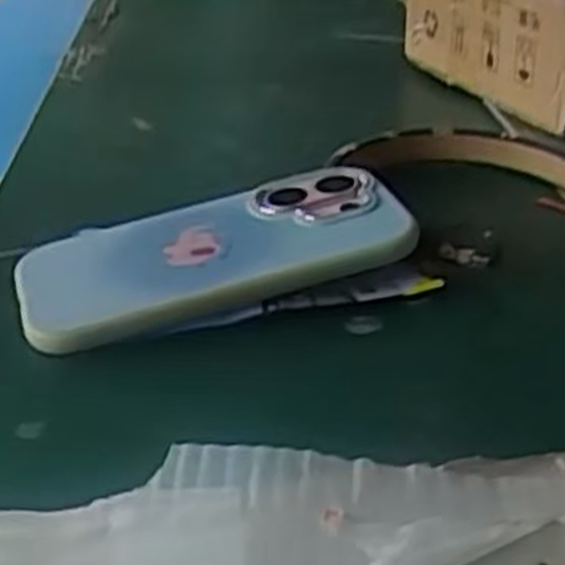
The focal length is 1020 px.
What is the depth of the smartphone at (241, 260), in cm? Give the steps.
Opposite edges: (18, 308), (407, 207)
Physical size across the line of sight: about 17.6 cm
Apparent size = sqrt((407 - 18)^2 + (308 - 207)^2) = 402 px
Depth = focal length * physical size / apparent size = 1020 * 17.6 / 402 = 44.7 cm
